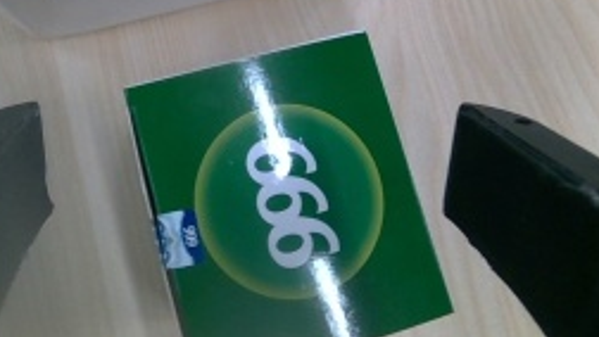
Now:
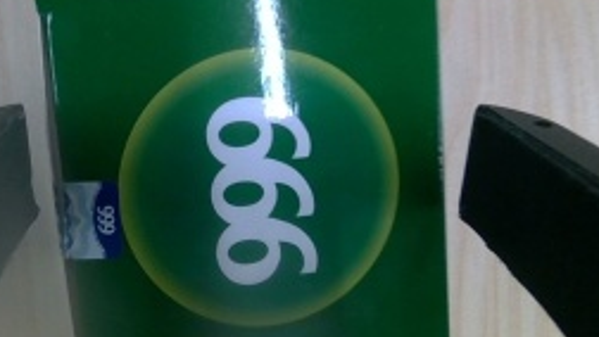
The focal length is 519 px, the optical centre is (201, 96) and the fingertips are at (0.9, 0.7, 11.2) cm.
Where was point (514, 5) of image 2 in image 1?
[450, 64]
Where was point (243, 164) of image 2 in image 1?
[275, 182]
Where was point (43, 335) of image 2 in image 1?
out of view
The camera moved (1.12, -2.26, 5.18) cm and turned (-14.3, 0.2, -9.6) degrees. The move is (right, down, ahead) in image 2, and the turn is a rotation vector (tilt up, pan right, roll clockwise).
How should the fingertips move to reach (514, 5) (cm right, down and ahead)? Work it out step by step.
Match in image 1: (450, 64)
Lens distortion: small
Without the rotation = (450, 64) rotated by (14.3, -0.2, 9.6) degrees = (470, -26)
Shift in x = 470 - 514 = -44 px
Pixels from centre = 470 - 201 = 269 px
Depth = (focal length * move right - pixels from centre * move ahead) / shift = (519 * 1.12 - 269 * 5.18) / (-44) = (581.28 - 1393.42) / (-44) = -812.14 / (-44) = 18.5 cm
Right of the camera = (x - centre x) * depth / focal length = (514 - 201) * 18.5 / 519 = 11.2 cm
Down from the camera = (y - centre y) * depth / focal length = (5 - 96) * 18.5 / 519 = -3.2 cm
Offset = (right, down, depth) - fingertips = (11.2, -3.2, 18.5) - (0.9, 0.7, 11.2) = (10.3, -3.9, 7.3) cm
Between the fingers? no
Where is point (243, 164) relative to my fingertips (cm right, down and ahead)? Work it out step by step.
Match in image 1: (275, 182)
Lens distortion: small
Without the rotation = (275, 182) rotated by (14.3, -0.2, 9.6) degrees = (268, 63)
Shift in y = 63 - 164 = -101 px
Pixels from centre = 63 - 96 = -33 px
Depth = (focal length * move down - pixels from centre * move ahead) / shift = (519 * (-2.26) - (-33) * 5.18) / (-101) = (-1172.94 - (-170.94)) / (-101) = -1002 / (-101) = 9.9 cm
Right of the camera = (x - centre x) * depth / focal length = (243 - 201) * 9.9 / 519 = 0.8 cm
Down from the camera = (y - centre y) * depth / focal length = (164 - 96) * 9.9 / 519 = 1.3 cm
Offset = (right, down, depth) - fingertips = (0.8, 1.3, 9.9) - (0.9, 0.7, 11.2) = (-0.1, 0.6, -1.3) cm
Between the fingers? yes
